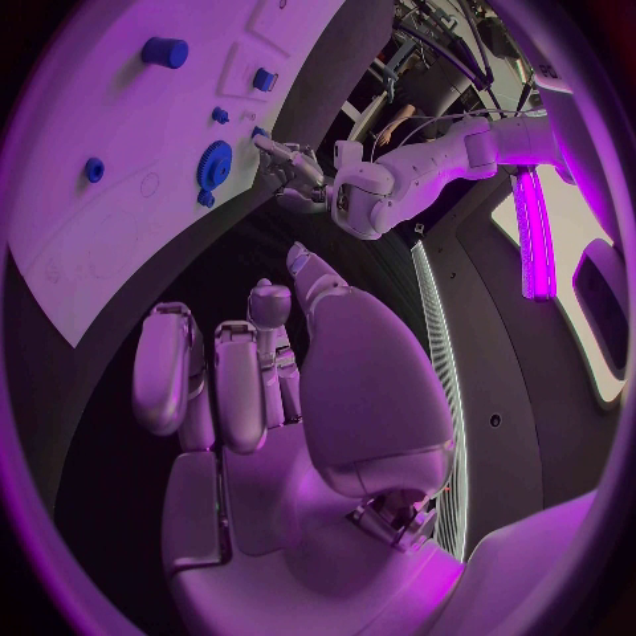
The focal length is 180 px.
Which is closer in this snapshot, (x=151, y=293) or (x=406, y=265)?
(x=151, y=293)

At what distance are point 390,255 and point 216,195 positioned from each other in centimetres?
200.6

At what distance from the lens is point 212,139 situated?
0.16 metres

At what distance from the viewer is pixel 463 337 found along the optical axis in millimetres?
1287

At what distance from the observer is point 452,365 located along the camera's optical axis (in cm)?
125.7

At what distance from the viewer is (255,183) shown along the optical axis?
36.1 centimetres

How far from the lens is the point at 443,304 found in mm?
1675

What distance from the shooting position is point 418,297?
194.5 centimetres

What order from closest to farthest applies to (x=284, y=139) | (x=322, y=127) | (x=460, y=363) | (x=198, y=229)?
(x=198, y=229)
(x=284, y=139)
(x=322, y=127)
(x=460, y=363)

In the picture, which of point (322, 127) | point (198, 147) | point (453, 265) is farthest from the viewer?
point (453, 265)

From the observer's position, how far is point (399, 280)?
1734 millimetres

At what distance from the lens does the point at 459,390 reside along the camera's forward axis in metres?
1.10

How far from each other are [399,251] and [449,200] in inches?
53.91

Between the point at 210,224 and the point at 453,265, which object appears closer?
the point at 210,224

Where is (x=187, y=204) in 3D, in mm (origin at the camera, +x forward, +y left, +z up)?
(194, 173, 126)

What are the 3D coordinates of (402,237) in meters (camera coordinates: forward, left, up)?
(2.660, -1.492, 1.067)

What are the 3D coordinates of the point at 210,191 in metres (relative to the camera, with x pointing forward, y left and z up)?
(0.210, 0.149, 0.146)

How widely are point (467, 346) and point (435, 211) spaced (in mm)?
2168

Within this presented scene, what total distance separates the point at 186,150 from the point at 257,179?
253mm

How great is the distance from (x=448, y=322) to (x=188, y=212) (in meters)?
2.03

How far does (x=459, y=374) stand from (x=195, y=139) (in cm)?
177.1

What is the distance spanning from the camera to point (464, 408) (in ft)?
3.23

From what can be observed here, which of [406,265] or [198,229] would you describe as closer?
[198,229]
